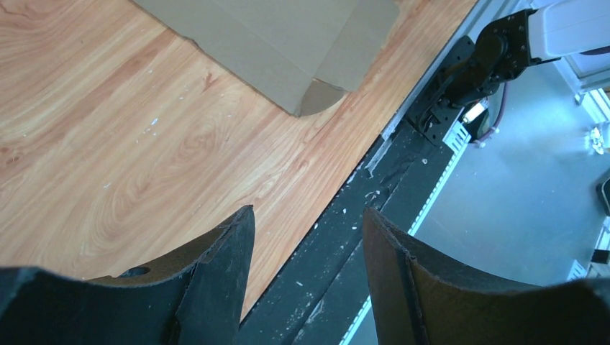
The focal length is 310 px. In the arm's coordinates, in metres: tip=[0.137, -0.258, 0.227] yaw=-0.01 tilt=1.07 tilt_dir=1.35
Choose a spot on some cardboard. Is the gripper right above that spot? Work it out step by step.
Cardboard: pixel (299, 46)
Going straight down, the gripper lands at: (237, 214)
Gap right in the picture ≈ 0.067 m
Gap up in the picture ≈ 0.215 m
Picture right, in the arm's axes = (cos(yaw), sin(yaw)) = (cos(-0.01), sin(-0.01)) = (1.000, -0.010)
Picture up, in the arm's axes = (-sin(yaw), cos(yaw)) = (0.010, 1.000)
Move = gap right * picture right + gap up * picture up = 0.067 * (1.000, -0.010) + 0.215 * (0.010, 1.000) = (0.069, 0.214) m
Target = tip + move = (0.137, -0.258) + (0.069, 0.214) = (0.206, -0.044) m
Length of the move = sqrt(0.069^2 + 0.214^2) = 0.225 m
Lined up (within 0.02 m)? 0.225 >= 0.02, so no
